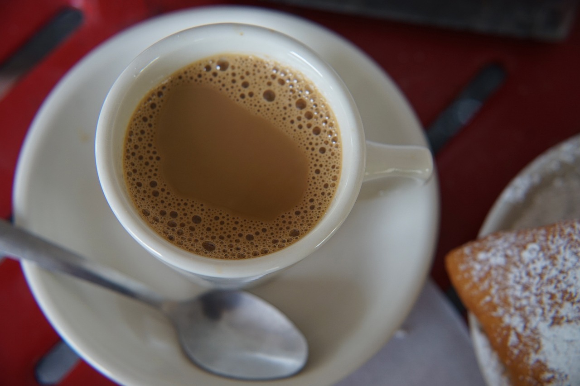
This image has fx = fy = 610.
Between point (x=91, y=0) and the cup handle at (x=397, y=161), the greater distance from the camera belongs to point (x=91, y=0).
Of point (x=418, y=235) and point (x=147, y=78), the more remote from the camera is point (x=418, y=235).
From where the picture was taken, the white coffee cup is about 0.212 metres away.
Seen from the camera, point (x=347, y=140) lies at a depth of 0.201 metres.
Measured in 3D, the distance from the white coffee cup at (x=264, y=49) to point (x=91, y=0) is 0.115 metres.
The estimated distance from point (x=347, y=140) to the cup handle at (x=397, y=161) is 0.019 metres.
